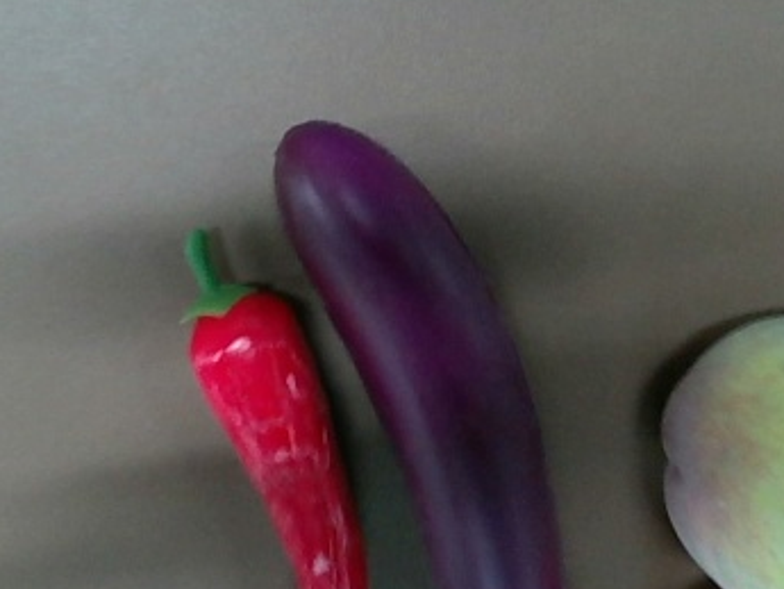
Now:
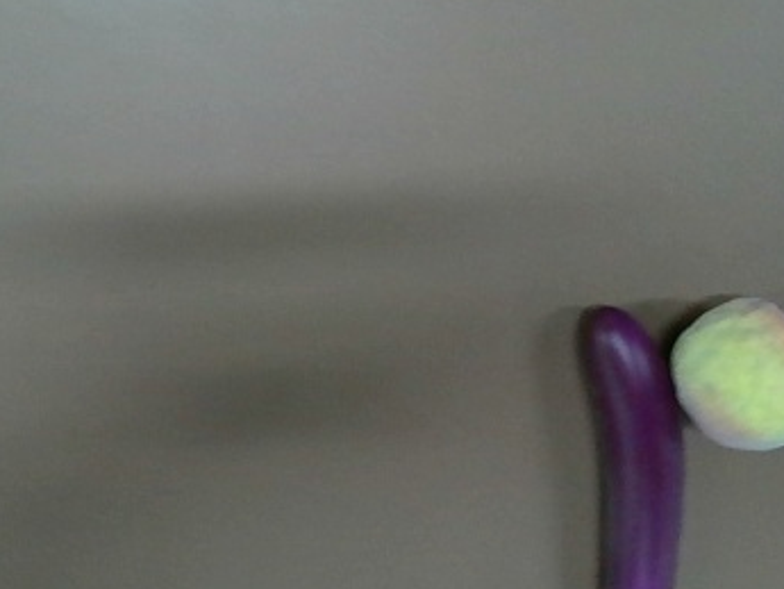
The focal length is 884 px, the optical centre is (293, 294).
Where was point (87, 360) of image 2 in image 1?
out of view
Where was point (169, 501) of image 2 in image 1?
out of view
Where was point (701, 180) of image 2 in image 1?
out of view
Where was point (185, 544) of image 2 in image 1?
out of view
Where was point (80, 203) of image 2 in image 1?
out of view
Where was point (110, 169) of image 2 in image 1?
out of view
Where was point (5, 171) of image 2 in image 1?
out of view
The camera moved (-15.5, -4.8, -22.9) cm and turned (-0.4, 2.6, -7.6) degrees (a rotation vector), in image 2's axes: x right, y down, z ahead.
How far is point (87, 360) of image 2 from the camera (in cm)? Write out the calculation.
Same point in image 1: out of view, so can't triangulate
Estimated depth ≈ 44.9 cm
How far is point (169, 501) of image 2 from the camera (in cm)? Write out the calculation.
Same point in image 1: out of view, so can't triangulate
Estimated depth ≈ 47.2 cm
